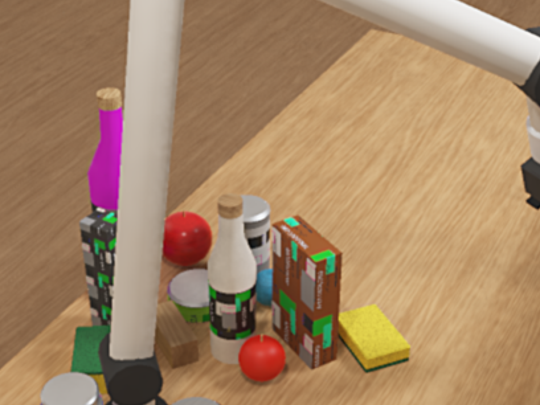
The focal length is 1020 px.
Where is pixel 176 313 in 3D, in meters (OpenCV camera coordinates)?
(-0.123, 0.146, 1.341)

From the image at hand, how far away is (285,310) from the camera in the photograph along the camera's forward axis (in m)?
1.318

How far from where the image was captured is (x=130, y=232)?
3.380 feet

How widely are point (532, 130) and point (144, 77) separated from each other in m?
0.417

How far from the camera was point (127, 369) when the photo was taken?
1103 millimetres

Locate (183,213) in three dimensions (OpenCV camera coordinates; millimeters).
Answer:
(-124, 16, 1463)

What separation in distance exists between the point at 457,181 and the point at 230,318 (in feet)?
1.914

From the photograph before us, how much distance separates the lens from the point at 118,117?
1303 millimetres

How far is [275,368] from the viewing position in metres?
1.257

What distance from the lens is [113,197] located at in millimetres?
1333

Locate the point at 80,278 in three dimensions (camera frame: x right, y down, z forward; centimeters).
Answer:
(-48.2, 19.3, 257.5)

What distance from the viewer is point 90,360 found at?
125.6 cm

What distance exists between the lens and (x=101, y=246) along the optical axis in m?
1.273

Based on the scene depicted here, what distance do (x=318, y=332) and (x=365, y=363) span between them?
75mm

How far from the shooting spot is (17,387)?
50.03 inches
